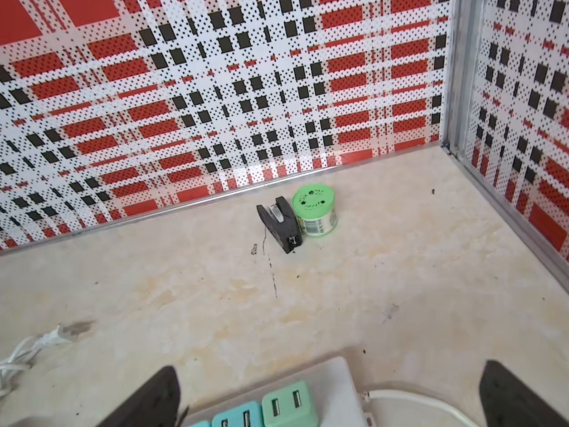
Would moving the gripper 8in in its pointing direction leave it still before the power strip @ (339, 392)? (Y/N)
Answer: N.
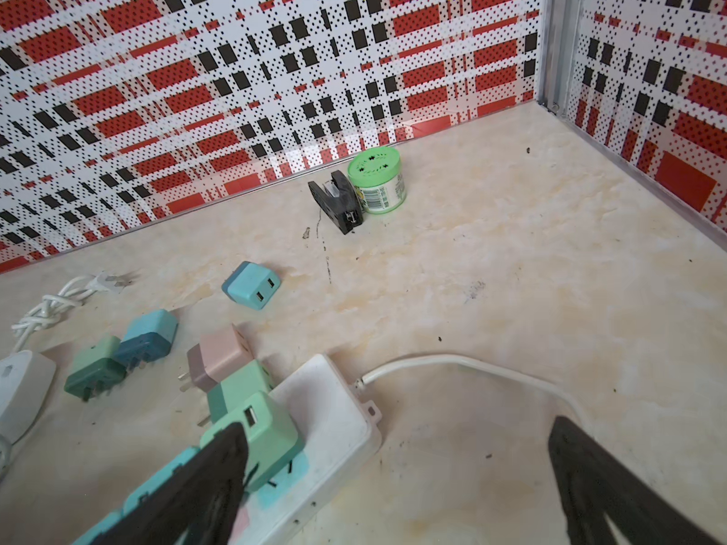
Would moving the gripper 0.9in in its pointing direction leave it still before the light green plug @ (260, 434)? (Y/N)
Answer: Y.
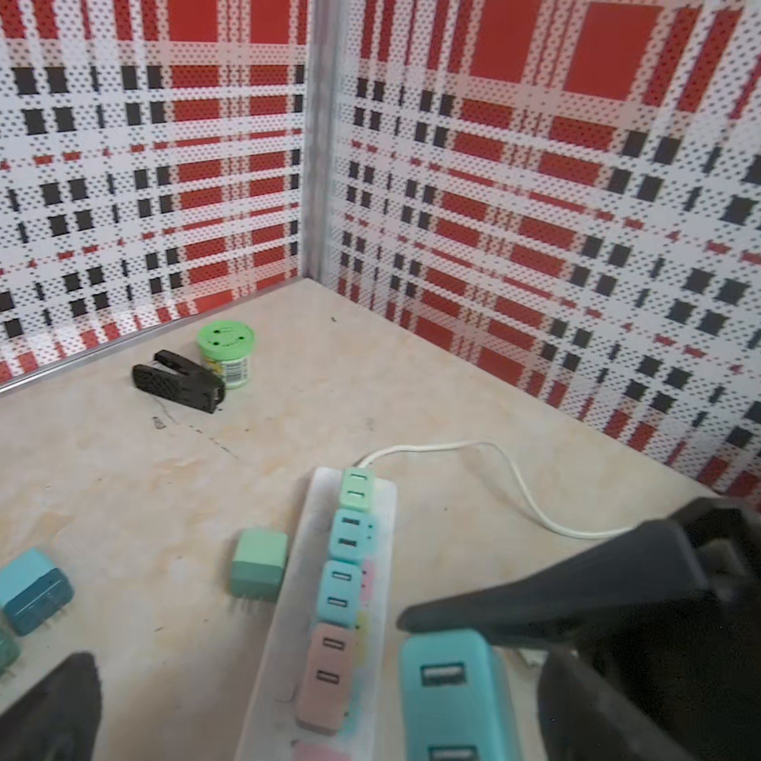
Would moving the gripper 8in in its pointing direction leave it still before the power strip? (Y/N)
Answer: N.
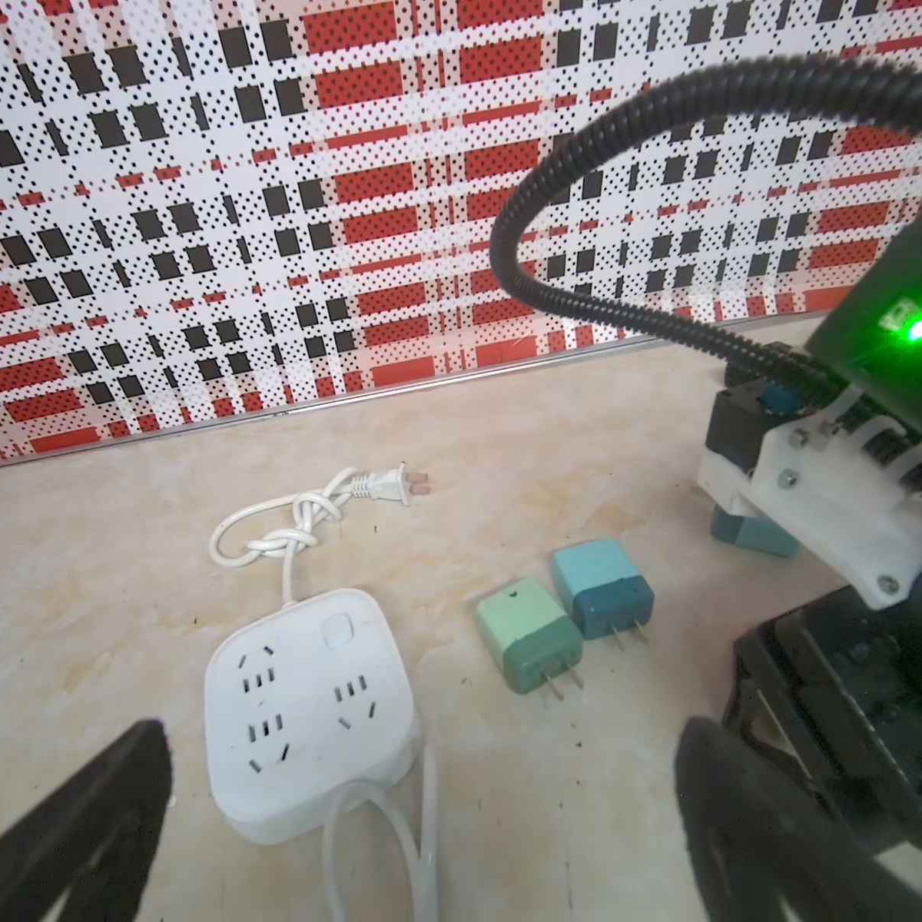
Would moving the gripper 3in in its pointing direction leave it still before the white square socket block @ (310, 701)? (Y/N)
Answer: Y.
